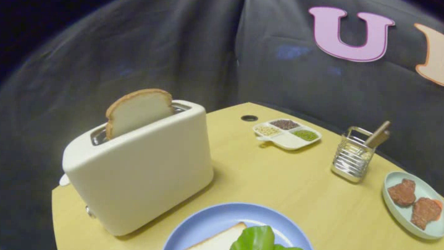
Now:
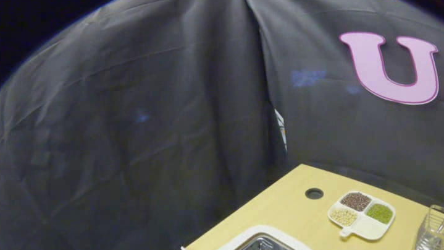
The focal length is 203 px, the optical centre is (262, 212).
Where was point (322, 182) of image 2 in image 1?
[261, 113]
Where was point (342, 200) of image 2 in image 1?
[271, 122]
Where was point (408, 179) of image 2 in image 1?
[347, 122]
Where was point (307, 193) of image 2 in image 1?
[243, 118]
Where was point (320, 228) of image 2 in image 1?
[243, 137]
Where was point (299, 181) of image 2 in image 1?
[240, 110]
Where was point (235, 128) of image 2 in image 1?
[195, 68]
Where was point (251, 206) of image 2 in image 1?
hidden
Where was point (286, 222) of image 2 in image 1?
[213, 135]
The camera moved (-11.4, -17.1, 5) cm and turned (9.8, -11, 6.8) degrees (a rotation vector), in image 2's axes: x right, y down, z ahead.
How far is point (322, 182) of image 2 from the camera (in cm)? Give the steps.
Match in image 1: (261, 113)
Lens distortion: too large to triangulate
Depth ≈ 62.6 cm
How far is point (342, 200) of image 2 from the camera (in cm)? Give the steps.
Match in image 1: (271, 122)
Lens distortion: too large to triangulate
Depth ≈ 51.7 cm
